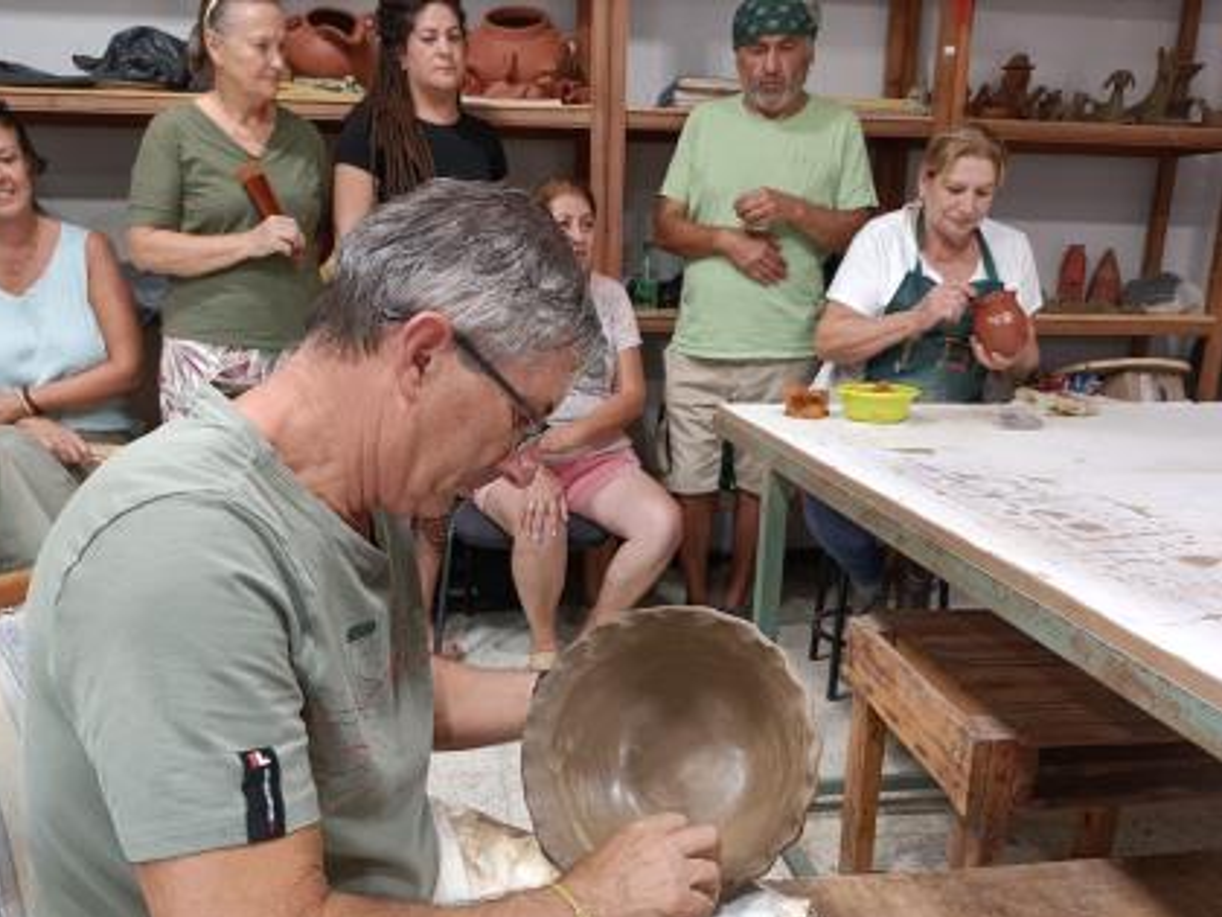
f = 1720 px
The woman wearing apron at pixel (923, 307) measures 1.5 ft across.
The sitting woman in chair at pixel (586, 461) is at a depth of 13.8 ft.
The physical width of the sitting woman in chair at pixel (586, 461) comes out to 1.5 ft.
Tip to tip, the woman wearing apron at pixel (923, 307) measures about 3.5 ft.
